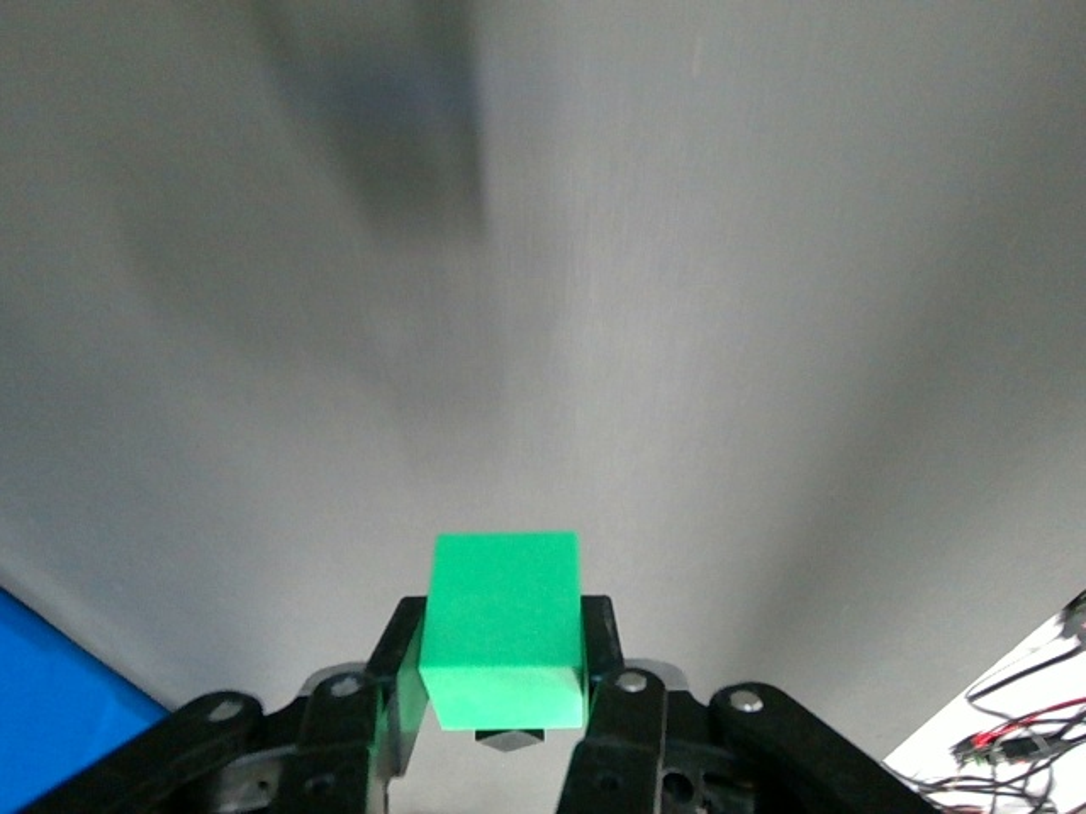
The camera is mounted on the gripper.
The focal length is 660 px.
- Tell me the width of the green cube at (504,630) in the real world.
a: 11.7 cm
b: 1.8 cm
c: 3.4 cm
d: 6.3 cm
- c
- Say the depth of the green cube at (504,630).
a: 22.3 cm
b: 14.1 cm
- b
